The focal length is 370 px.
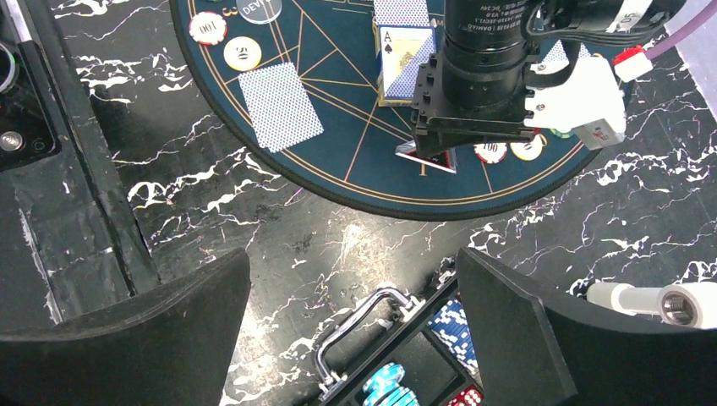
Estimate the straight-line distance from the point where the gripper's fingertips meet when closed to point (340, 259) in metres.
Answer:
0.24

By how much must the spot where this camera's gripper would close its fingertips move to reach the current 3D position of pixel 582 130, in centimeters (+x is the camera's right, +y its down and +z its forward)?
(17.4, -7.7, 13.0)

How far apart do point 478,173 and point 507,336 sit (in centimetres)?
34.4

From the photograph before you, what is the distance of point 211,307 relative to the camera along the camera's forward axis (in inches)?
4.26

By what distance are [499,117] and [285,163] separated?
0.719 ft

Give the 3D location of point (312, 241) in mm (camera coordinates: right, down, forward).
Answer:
(-50, 37, 390)

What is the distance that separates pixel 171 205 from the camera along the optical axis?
14.85 inches

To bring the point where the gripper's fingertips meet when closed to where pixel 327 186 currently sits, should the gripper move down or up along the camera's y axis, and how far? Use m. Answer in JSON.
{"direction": "up", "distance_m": 0.041}

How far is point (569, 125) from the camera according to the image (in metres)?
0.27

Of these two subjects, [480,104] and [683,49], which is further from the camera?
[683,49]

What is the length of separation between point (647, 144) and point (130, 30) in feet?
2.07

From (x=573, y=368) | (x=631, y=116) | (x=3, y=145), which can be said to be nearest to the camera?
(x=573, y=368)

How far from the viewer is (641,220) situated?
1.458ft

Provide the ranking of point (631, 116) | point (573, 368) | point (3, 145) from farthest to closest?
1. point (631, 116)
2. point (3, 145)
3. point (573, 368)

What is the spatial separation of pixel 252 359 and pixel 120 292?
14.7 cm

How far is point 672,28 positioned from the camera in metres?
0.49

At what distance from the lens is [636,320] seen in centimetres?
7.3

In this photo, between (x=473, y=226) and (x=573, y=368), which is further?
(x=473, y=226)

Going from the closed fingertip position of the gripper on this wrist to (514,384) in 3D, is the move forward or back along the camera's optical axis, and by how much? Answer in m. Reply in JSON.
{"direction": "back", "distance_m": 0.054}

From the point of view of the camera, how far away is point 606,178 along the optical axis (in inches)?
17.55

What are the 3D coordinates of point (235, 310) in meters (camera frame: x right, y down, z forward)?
(-0.044, 0.037, 0.130)

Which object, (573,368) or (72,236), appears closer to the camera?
(573,368)

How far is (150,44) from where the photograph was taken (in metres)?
0.40

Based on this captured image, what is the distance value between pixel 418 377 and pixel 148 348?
35.1 cm

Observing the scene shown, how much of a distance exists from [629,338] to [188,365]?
9.5cm

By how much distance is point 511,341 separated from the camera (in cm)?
9.6

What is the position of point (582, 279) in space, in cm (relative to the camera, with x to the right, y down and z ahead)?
(25.9, 8.5, 42.3)
